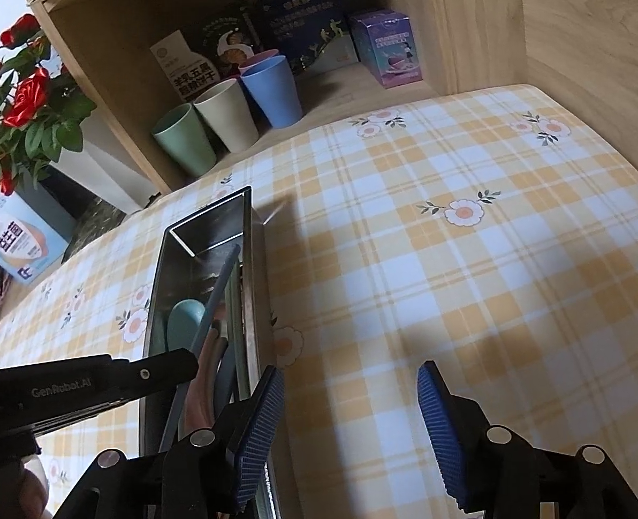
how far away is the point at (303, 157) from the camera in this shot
approximately 35.9cm
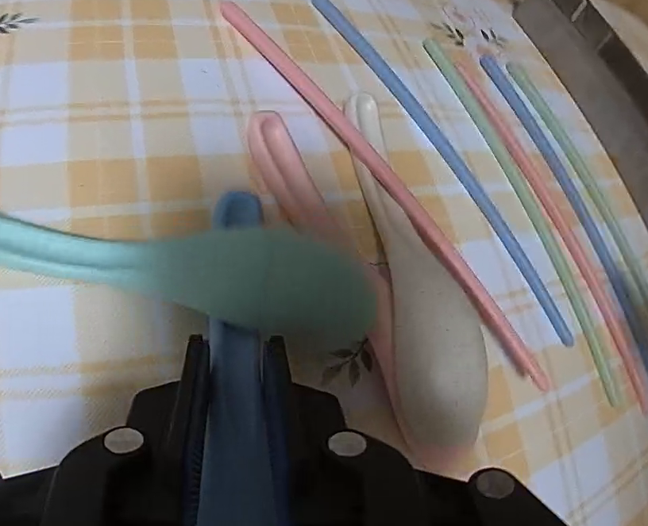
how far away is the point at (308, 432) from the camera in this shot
approximately 8.8cm
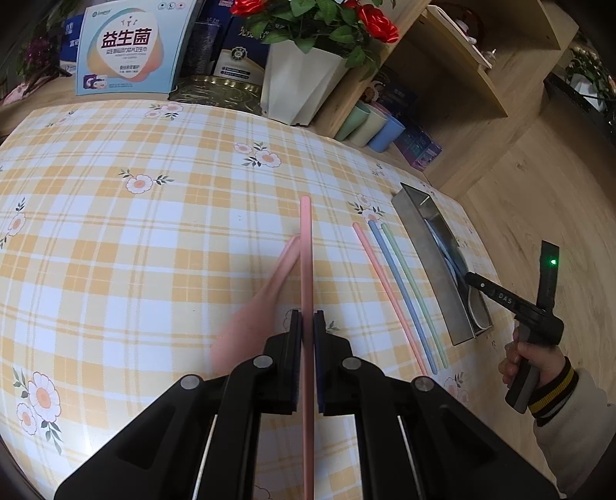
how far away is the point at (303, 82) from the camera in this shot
approximately 35.1cm
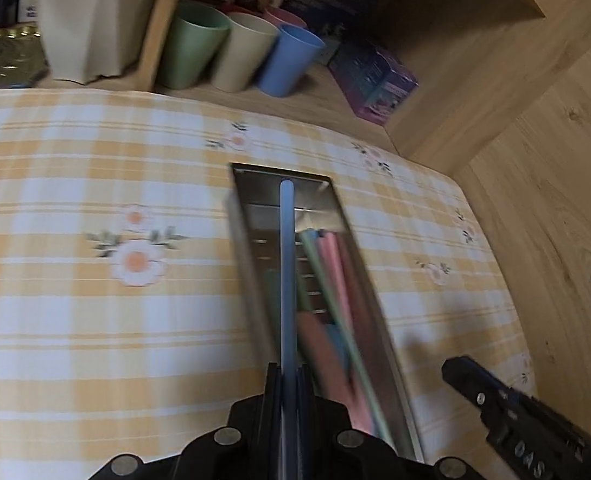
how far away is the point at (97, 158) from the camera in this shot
approximately 24.4cm
